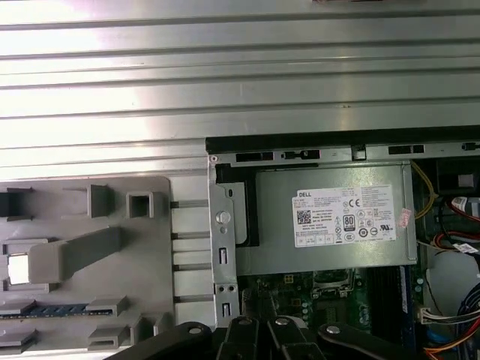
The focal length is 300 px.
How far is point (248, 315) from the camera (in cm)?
12.7
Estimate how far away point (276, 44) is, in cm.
38.7
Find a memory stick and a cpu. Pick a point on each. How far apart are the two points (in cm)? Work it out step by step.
Memory stick: at (56, 309), depth ~ 35.1 cm
Cpu: at (16, 268), depth ~ 34.9 cm
Difference in the image plane ~ 6.7 cm
Depth difference = 35.1 - 34.9 = 0.2 cm
Straight-line distance = sqrt(difference in the image plane**2 + depth difference**2) = sqrt(6.7**2 + 0.2**2) = 6.7 cm
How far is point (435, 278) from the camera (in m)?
0.375
